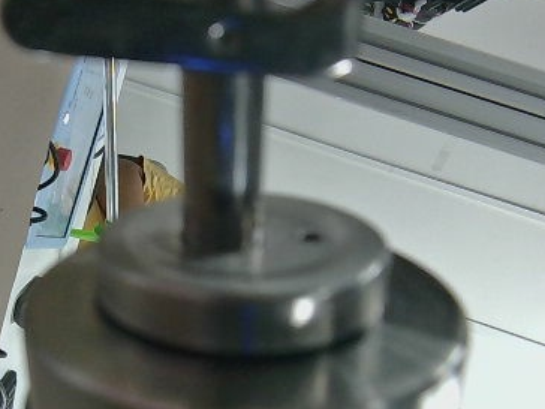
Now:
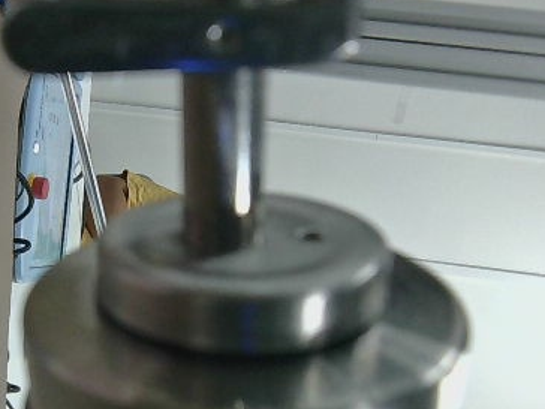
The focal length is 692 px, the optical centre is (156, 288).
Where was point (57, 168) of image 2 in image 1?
[81, 142]
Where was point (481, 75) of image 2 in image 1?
[528, 142]
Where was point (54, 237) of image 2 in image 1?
[64, 209]
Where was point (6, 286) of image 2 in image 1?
[17, 252]
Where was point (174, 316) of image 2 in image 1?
moved
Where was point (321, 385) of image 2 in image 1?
moved
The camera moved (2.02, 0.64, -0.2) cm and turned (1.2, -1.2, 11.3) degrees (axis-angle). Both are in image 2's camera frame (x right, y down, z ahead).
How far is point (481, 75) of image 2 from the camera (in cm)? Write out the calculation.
In image 1: (528, 142)
Lens distortion: small
With the camera's turn undone = (528, 142) rotated by (-1.2, 1.2, -11.3) degrees = (510, 84)
Parallax in x = 510 - 481 = 29 px
Pixels from centre = 510 - 156 = 354 px
Depth = (focal length · move right - pixels from centre · move ahead) / parallax = (692 · 2.02 - 354 · (-0.2)) / 29 = (1397.84 - (-70.8)) / 29 = 1468.64 / 29 = 50.6 cm
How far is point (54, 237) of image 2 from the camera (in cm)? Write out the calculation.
In image 1: (64, 209)
Lens distortion: small
With the camera's turn undone = (64, 209) rotated by (-1.2, 1.2, -11.3) degrees = (67, 242)
Parallax in x = 67 - 54 = 13 px
Pixels from centre = 67 - 156 = -89 px
Depth = (focal length · move right - pixels from centre · move ahead) / parallax = (692 · 2.02 - (-89) · (-0.2)) / 13 = (1397.84 - 17.8) / 13 = 1380.04 / 13 = 106.2 cm
